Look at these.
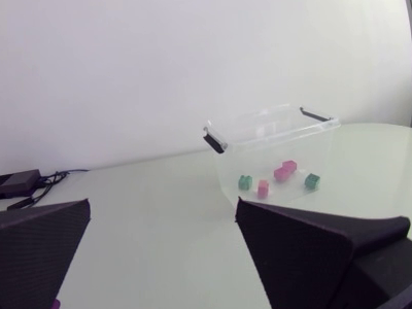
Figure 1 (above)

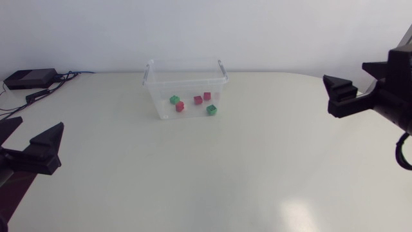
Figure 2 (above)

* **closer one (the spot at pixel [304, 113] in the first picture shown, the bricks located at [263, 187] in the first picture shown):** The bricks located at [263, 187] in the first picture shown.
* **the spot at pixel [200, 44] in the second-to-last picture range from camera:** 70.9 cm.
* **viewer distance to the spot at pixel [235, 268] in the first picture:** 36.5 cm.
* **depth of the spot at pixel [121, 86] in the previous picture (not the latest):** 71.4 cm.
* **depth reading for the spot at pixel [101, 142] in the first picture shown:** 77.2 cm.
